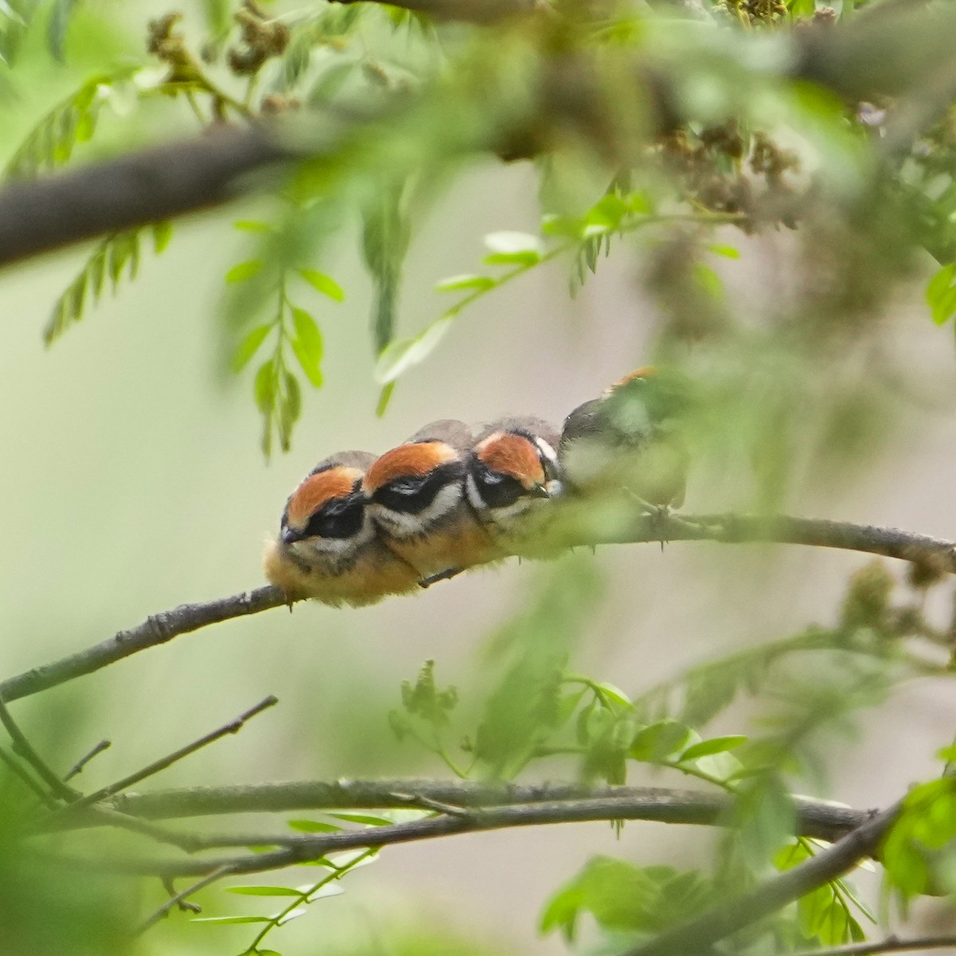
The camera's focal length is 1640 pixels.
Find out if the small green leaflet at [231, 919] is farther than 70 cm from the camera
Yes or no?
Answer:
No
Which one is closer to the lens, the small bird at [334, 541] or the tree branch at [467, 820], in this image?
Answer:
The tree branch
Which has the larger distance to the camera, the spot at [305, 673] or the spot at [564, 584]?
Answer:
The spot at [305, 673]
So how far is the tree branch at [467, 820] from the small green leaflet at [231, 919]? No need to be exact.
Answer:
6 cm
